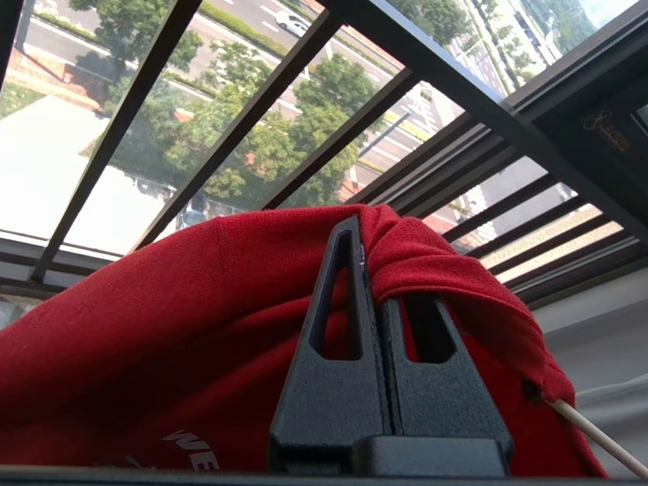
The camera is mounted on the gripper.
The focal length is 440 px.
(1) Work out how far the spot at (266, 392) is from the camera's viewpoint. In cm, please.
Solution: 14.9cm
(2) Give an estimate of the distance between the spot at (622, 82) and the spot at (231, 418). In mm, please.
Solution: 361mm
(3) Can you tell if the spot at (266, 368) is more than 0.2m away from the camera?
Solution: no
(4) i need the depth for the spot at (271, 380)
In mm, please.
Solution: 148mm
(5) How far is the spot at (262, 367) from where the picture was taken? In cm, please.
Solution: 14.6cm
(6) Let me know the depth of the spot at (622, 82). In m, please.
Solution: 0.327m
